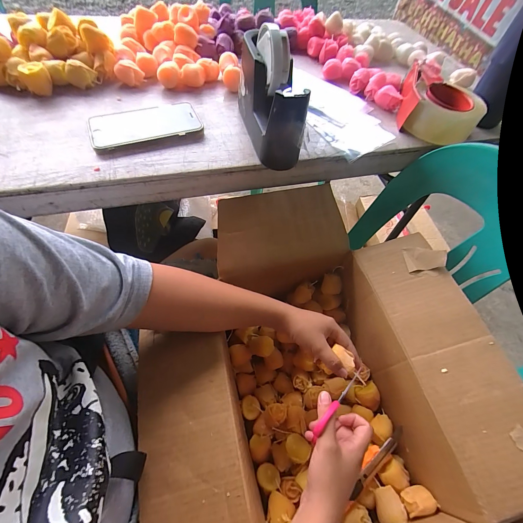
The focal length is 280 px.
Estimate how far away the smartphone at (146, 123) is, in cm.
41.3
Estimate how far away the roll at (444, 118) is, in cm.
48.2
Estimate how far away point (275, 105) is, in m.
0.358
